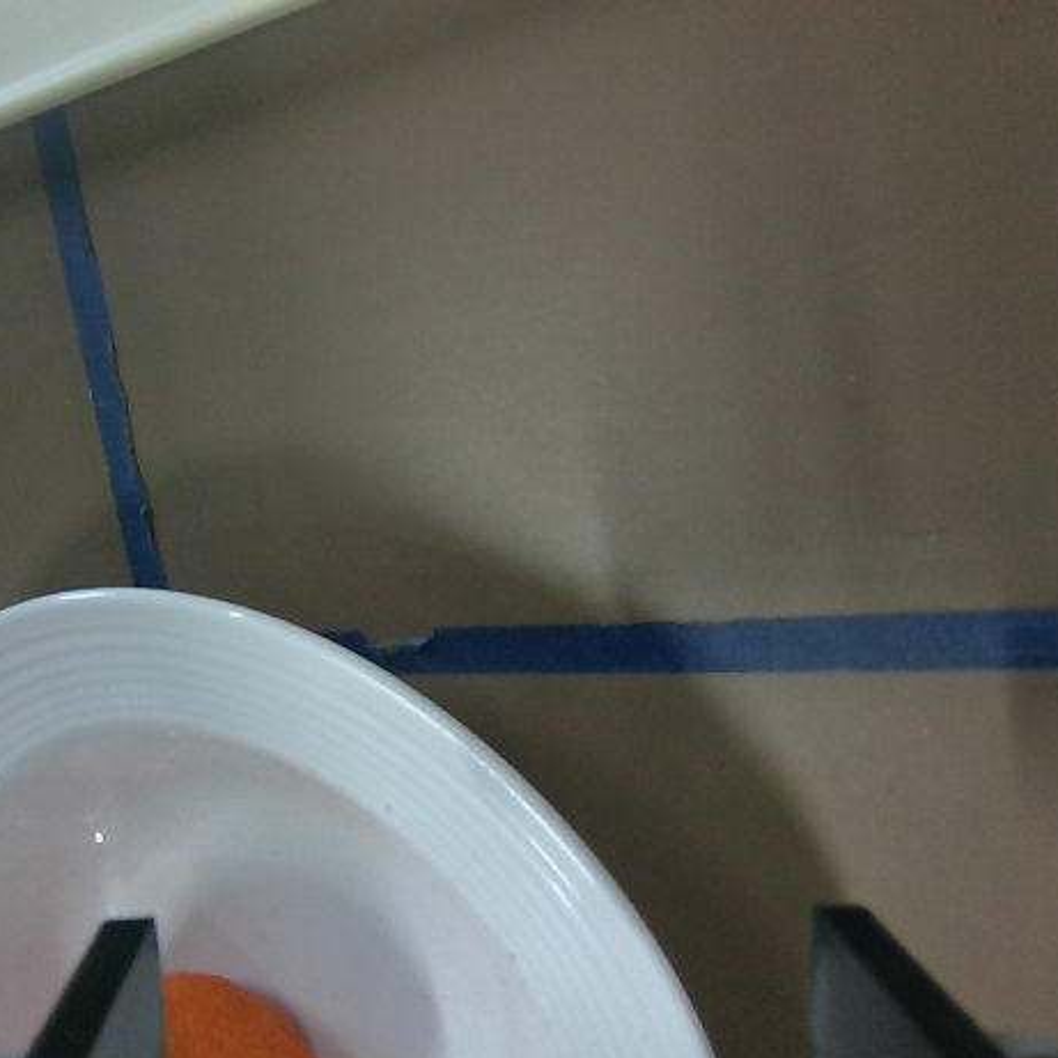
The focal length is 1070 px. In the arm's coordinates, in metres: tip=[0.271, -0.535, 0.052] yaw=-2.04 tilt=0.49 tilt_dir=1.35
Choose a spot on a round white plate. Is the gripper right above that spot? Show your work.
Round white plate: pixel (177, 758)
Spot straight below the gripper: (527, 870)
Error right in the picture: about -0.083 m
Error up in the picture: about 0.000 m
Picture right, in the arm's axes = (cos(yaw), sin(yaw)) = (cos(-2.04), sin(-2.04)) = (-0.452, -0.892)
Picture up, in the arm's axes = (-sin(yaw), cos(yaw)) = (0.892, -0.452)
Move = error right * picture right + error up * picture up = -0.083 * (-0.452, -0.892) + 0.000 * (0.892, -0.452) = (0.038, 0.074) m
New position = tip + move = (0.271, -0.535) + (0.038, 0.074) = (0.309, -0.461) m
Length of the move = sqrt(0.038^2 + 0.074^2) = 0.083 m
Lined up (within 0.02 m)? 0.083 >= 0.02, so no
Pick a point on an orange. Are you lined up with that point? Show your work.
Orange: pixel (235, 1045)
Spot straight below the gripper: (527, 870)
Error right in the picture: about -0.068 m
Error up in the picture: about -0.061 m
Picture right, in the arm's axes = (cos(yaw), sin(yaw)) = (cos(-2.04), sin(-2.04)) = (-0.452, -0.892)
Picture up, in the arm's axes = (-sin(yaw), cos(yaw)) = (0.892, -0.452)
Move = error right * picture right + error up * picture up = -0.068 * (-0.452, -0.892) + (-0.061) * (0.892, -0.452) = (-0.024, 0.088) m
New position = tip + move = (0.271, -0.535) + (-0.024, 0.088) = (0.247, -0.447) m
Length of the move = sqrt((-0.024)^2 + 0.088^2) = 0.091 m
Lined up (within 0.02 m)? 0.091 >= 0.02, so no
